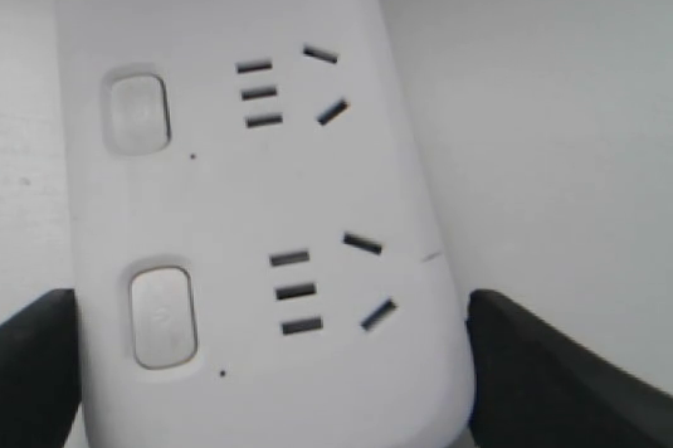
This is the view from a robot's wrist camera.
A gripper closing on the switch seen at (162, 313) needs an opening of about 1.1 cm.
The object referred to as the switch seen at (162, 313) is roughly 1.7 cm long.
